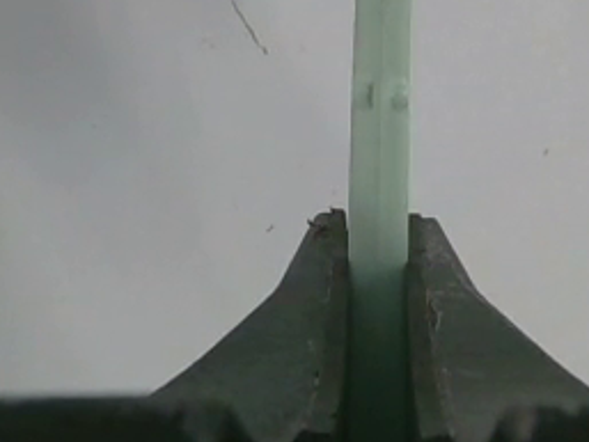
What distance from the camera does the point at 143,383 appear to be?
395 millimetres

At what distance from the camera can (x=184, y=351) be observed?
38.7cm

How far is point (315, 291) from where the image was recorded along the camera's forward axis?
109 mm

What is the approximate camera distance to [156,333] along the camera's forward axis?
387 mm

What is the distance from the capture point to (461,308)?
101 mm

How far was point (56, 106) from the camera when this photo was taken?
371 millimetres

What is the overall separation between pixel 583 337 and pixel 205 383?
0.948 ft

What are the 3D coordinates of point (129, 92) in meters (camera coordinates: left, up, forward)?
(0.065, 0.052, 0.363)

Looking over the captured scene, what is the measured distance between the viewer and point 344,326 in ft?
0.334

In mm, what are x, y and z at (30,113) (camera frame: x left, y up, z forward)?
(106, 44, 374)

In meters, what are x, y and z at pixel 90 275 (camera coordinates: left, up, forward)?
(0.083, -0.022, 0.388)

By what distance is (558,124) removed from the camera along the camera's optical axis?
1.074ft

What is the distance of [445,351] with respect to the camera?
89mm
